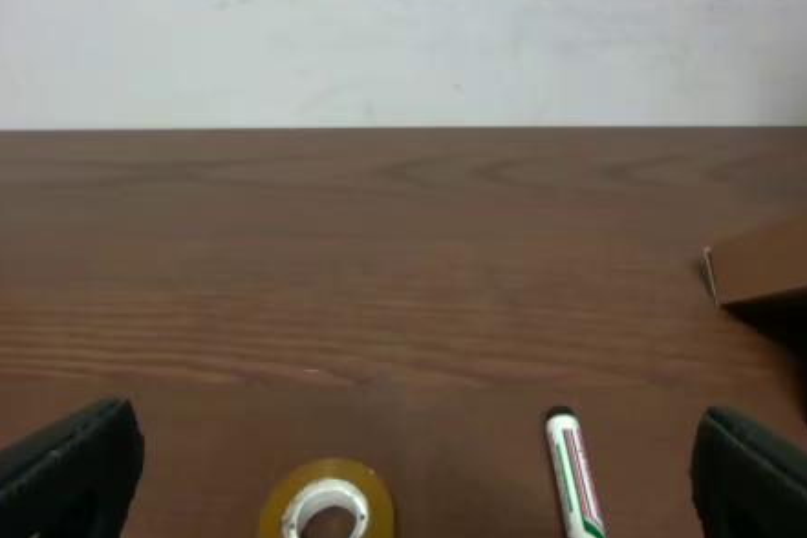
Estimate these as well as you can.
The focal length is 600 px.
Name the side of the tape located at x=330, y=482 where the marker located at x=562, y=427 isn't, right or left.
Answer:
left
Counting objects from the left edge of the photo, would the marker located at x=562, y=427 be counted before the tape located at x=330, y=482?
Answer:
no
